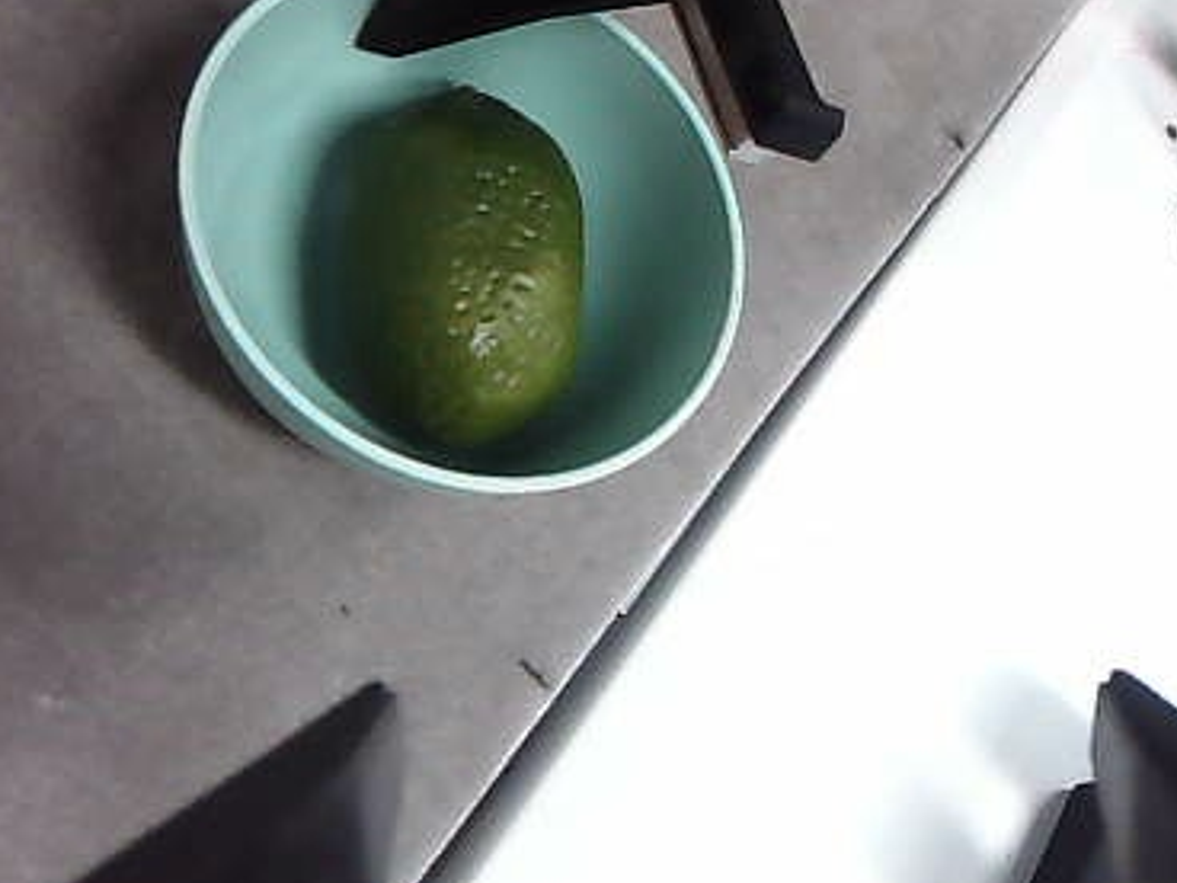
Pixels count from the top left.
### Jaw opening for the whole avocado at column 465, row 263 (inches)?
1.8 in

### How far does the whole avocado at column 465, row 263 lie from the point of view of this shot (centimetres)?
29.5 cm

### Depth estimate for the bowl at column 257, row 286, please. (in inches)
12.5 in

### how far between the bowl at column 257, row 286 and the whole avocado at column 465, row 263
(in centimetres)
5.5 cm

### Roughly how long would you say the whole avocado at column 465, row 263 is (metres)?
0.078 m

